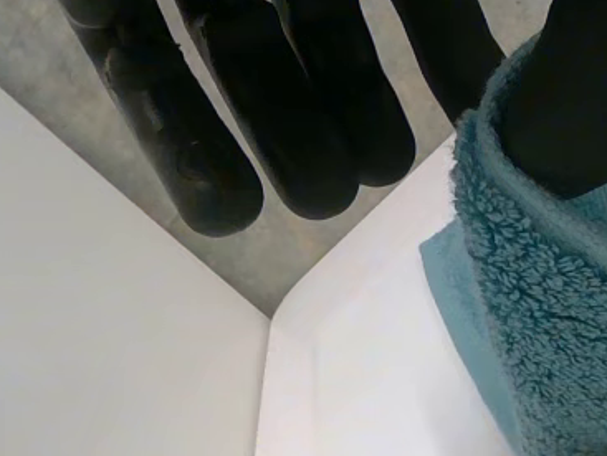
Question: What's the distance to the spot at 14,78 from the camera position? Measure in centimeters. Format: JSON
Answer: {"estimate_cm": 65.0}

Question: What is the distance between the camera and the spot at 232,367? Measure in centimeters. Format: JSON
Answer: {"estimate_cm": 55.2}

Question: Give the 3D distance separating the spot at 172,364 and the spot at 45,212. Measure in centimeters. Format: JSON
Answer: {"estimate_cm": 15.8}

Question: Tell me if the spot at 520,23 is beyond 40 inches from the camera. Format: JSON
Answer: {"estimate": false}

